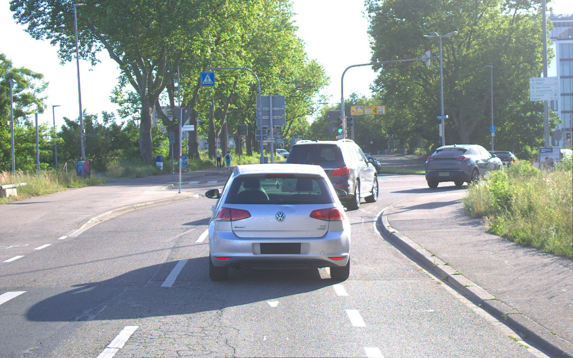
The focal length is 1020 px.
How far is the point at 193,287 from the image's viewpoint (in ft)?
40.1

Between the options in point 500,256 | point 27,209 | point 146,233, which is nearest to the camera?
point 500,256

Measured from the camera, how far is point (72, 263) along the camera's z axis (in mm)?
15544

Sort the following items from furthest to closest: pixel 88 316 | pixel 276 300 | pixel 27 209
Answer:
pixel 27 209
pixel 276 300
pixel 88 316

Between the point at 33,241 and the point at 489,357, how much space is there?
44.7 feet

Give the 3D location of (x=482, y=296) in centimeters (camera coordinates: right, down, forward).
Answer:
(218, 132, 1125)

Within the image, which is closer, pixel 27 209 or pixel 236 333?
pixel 236 333

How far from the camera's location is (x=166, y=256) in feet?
51.6

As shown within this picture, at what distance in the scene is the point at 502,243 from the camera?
1656 centimetres

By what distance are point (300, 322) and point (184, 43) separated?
56.9m

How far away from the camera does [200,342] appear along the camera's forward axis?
28.2 ft

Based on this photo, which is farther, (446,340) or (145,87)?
(145,87)

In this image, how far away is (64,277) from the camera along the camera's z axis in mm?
13527

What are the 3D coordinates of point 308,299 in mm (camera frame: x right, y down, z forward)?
(259, 1348, 11185)

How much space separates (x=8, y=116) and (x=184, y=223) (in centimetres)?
2657

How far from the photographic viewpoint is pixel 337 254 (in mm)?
11837

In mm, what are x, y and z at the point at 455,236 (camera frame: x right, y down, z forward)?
(3003, 1067, 17961)

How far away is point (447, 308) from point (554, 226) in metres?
5.67

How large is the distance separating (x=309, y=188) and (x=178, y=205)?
19740mm

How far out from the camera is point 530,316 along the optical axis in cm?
977

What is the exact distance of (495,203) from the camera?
21888 millimetres

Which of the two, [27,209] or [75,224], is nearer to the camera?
[75,224]

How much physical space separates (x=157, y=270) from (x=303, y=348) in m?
5.99
